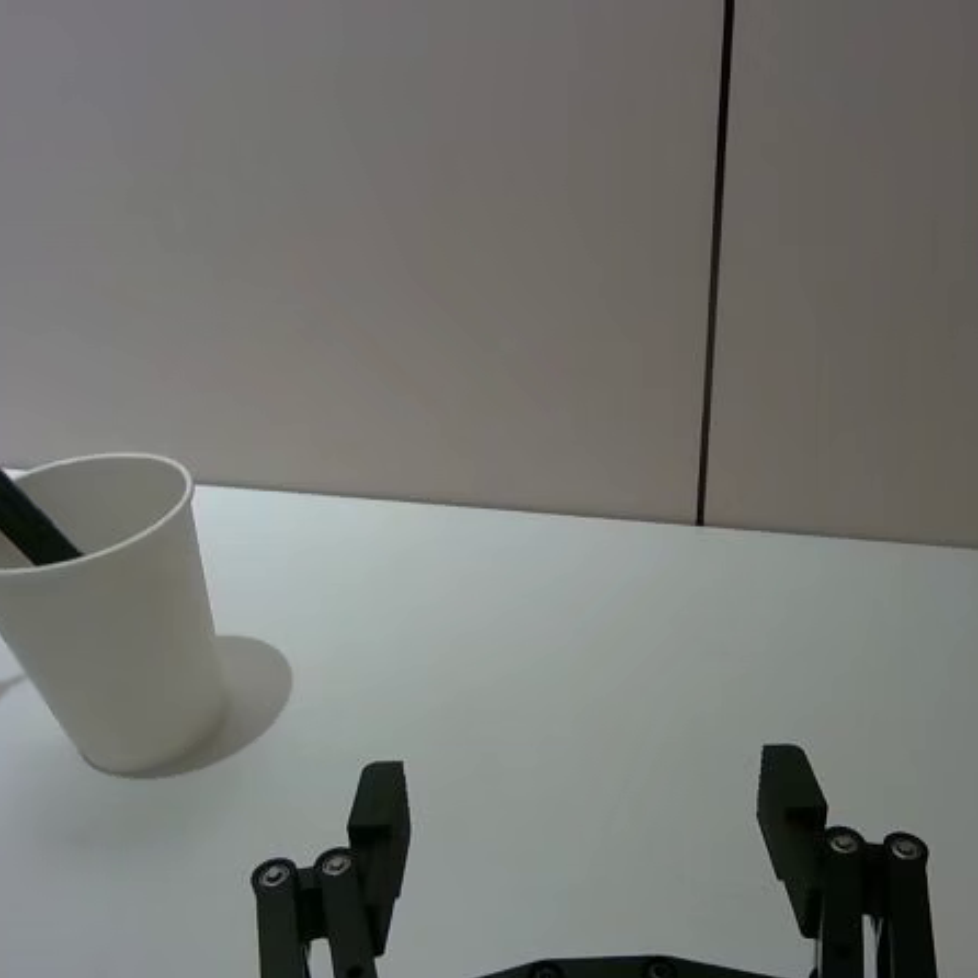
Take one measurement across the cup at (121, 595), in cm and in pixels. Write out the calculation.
Actual size ≈ 12.9 cm
Edge pixels: (33, 473), (215, 725)
Apparent size = √((215 - 33)² + (725 - 473)²) = 311 px
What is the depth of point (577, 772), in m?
0.360
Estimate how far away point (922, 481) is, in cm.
47.2
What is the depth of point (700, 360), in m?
0.460
